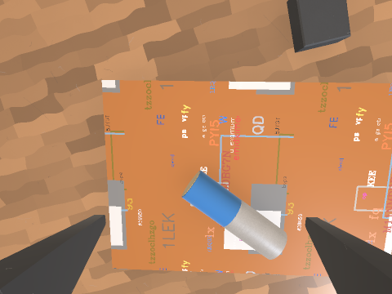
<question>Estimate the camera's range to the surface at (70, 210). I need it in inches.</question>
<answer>8.2 in</answer>
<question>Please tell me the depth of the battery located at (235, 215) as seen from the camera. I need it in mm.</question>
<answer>151 mm</answer>
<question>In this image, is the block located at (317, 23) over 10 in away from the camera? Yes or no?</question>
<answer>no</answer>
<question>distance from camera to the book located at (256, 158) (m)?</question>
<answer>0.164 m</answer>
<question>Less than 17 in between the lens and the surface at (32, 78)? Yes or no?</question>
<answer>yes</answer>
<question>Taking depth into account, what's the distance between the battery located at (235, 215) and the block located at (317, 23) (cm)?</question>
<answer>12.9 cm</answer>
